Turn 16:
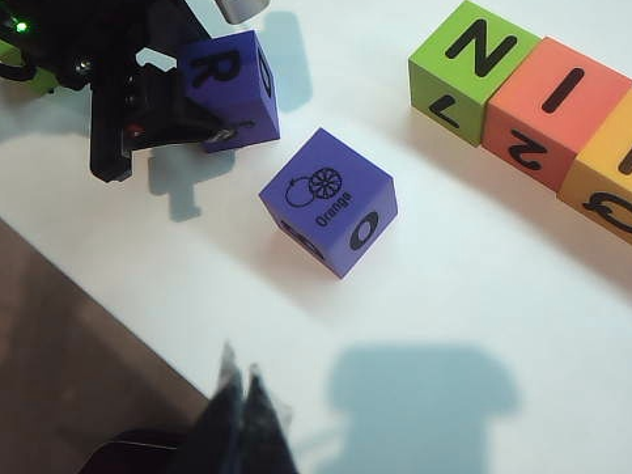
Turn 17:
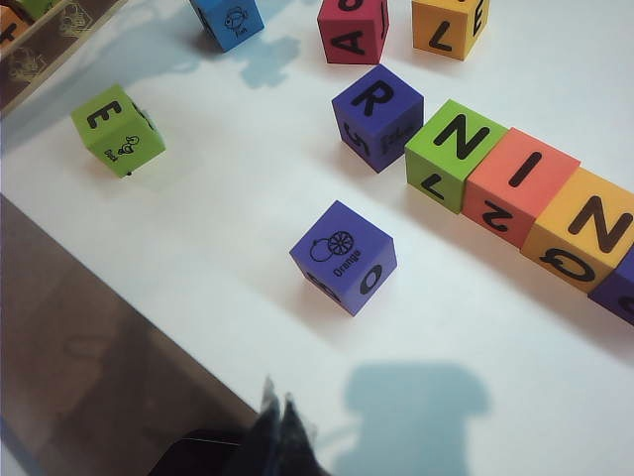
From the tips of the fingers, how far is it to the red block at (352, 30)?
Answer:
37.8cm
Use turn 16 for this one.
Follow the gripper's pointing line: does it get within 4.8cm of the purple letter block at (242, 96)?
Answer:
no
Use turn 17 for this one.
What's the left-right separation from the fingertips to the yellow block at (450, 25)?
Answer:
11.1cm right
